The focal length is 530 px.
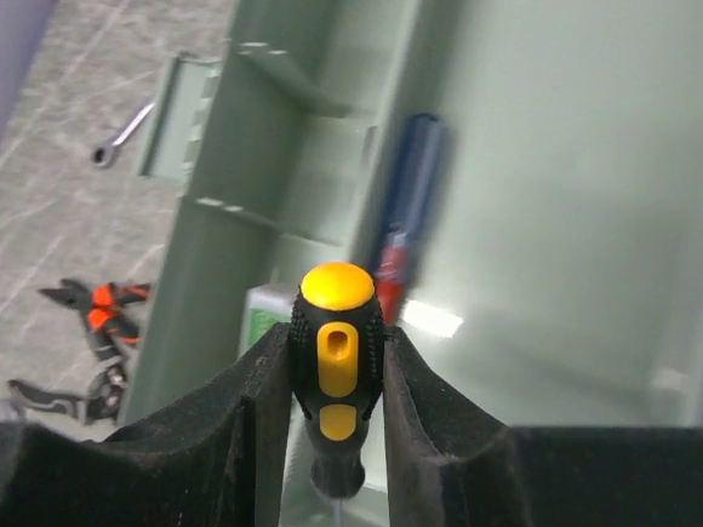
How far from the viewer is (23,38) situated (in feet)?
1.89

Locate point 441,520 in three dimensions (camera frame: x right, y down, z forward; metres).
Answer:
(0.009, 0.025, 0.050)

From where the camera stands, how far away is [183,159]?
0.35m

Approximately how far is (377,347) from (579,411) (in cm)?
13.5

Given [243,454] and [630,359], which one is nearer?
[243,454]

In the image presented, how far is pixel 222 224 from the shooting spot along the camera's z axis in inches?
14.08

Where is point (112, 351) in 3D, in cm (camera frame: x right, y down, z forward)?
(-20.9, 7.7, 45.8)

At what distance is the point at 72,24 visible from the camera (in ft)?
1.79

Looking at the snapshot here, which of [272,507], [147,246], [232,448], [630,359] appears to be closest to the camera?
[232,448]

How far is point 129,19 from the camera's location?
0.52 m

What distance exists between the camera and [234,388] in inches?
3.73

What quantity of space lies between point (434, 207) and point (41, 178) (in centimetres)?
45.0

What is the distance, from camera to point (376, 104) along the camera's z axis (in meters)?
0.41

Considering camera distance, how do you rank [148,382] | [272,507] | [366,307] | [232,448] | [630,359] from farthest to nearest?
[148,382], [630,359], [366,307], [272,507], [232,448]

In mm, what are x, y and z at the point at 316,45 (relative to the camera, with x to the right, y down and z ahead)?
(-27, -172, 417)

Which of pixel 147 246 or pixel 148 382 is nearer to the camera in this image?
pixel 148 382

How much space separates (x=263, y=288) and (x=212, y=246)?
4.4cm

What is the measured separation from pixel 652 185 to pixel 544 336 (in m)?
0.08

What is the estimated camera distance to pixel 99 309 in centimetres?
45.5

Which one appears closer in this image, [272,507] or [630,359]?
[272,507]

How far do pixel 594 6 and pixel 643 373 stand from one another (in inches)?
6.62

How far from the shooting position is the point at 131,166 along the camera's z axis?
49.2cm
